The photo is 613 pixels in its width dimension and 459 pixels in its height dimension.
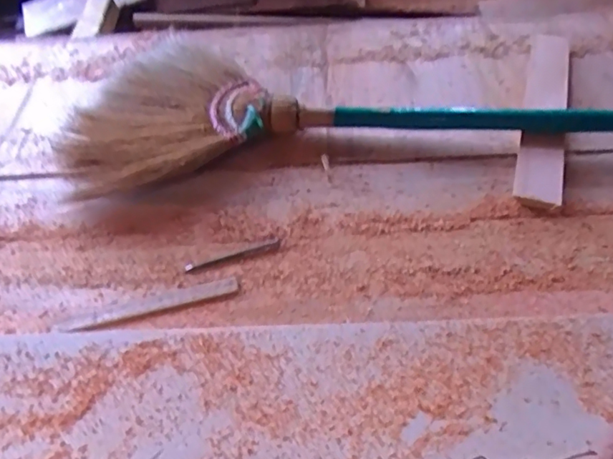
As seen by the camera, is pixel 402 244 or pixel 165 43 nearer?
pixel 402 244

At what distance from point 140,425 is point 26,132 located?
45.0 centimetres

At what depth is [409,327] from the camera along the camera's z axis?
46.4 centimetres

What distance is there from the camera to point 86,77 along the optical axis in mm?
760

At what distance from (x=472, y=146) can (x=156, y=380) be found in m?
0.439

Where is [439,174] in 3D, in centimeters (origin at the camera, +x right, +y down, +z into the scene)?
(15.5, -6.5, 60.8)

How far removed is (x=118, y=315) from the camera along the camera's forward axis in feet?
1.664

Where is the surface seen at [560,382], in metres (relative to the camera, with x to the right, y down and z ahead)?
(0.208, 0.125, 0.427)

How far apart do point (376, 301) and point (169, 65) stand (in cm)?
43.9

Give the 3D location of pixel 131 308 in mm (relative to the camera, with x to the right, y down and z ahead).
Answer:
(-172, 78, 513)

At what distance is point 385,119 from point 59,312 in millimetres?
423

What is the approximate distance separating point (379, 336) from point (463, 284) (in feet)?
0.362

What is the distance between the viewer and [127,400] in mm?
436

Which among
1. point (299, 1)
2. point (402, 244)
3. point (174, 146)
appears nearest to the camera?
point (402, 244)

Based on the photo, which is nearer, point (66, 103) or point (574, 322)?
point (574, 322)

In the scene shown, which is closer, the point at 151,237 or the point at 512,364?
the point at 512,364

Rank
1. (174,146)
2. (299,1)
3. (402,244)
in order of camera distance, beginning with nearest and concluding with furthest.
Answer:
(402,244)
(174,146)
(299,1)

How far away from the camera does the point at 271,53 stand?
2.502 ft

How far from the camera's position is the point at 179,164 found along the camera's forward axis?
58.9 cm

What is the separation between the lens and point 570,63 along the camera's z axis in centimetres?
69.7

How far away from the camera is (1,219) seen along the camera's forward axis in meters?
0.591

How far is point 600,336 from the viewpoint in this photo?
17.65 inches

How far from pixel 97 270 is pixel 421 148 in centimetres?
39.8
